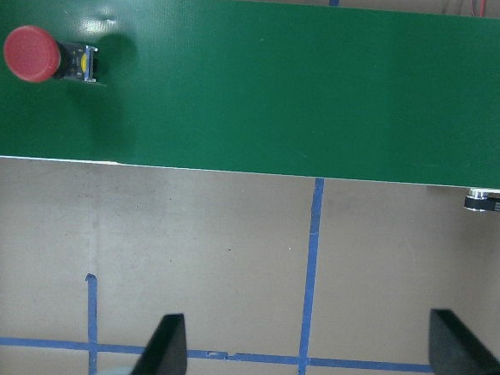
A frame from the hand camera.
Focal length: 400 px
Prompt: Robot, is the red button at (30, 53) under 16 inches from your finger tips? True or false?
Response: true

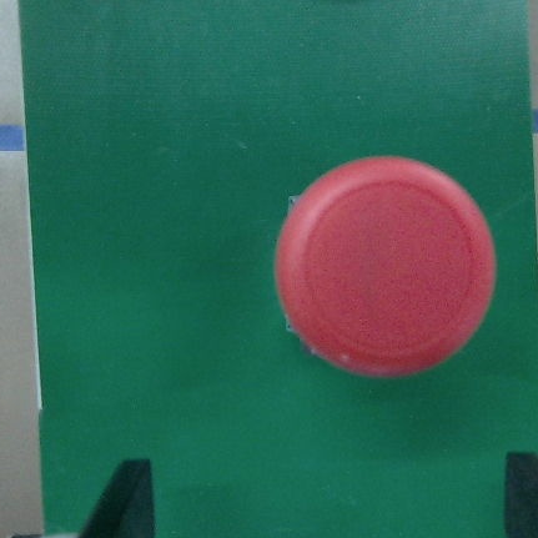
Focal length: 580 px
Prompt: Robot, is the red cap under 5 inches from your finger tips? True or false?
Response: true

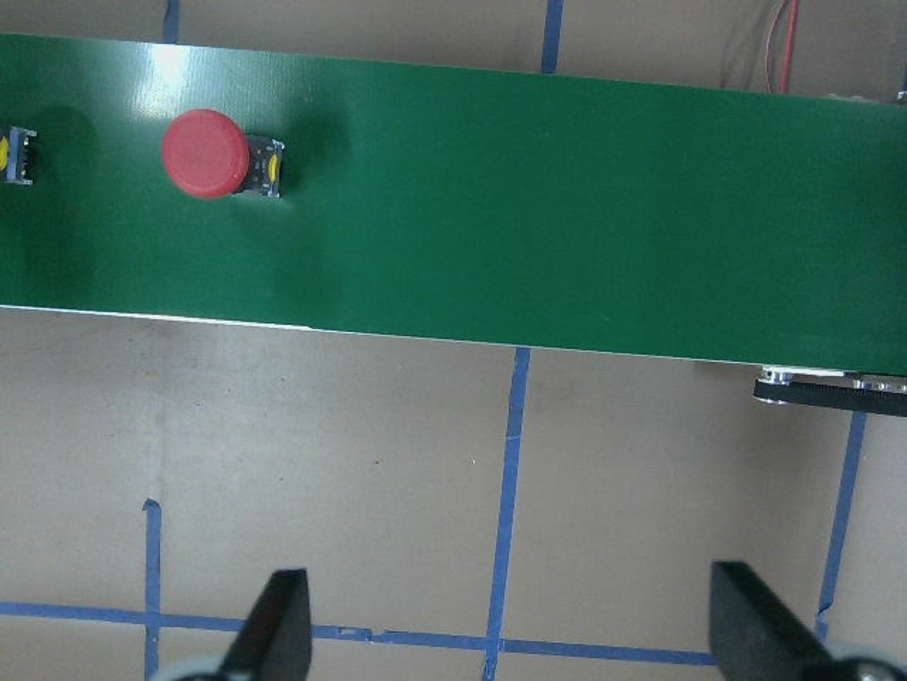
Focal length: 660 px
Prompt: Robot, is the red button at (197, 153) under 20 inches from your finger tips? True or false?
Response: true

